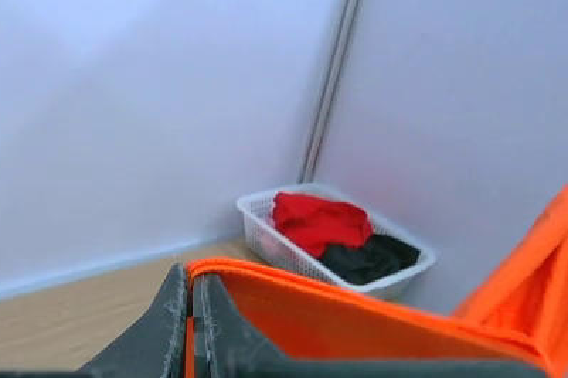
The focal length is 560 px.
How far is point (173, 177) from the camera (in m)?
1.08
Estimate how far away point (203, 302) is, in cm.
11.3
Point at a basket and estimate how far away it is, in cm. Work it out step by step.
Location: (257, 205)
Opposite edges: (237, 205), (430, 267)
Span in the image = sqrt((430 - 237)^2 + (267 - 205)^2) = 203 px
Actual span ≈ 38.8 cm
Distance = focal length * actual span / span in the image = 560 * 38.8 / 203 = 107.0 cm
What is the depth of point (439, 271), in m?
1.08
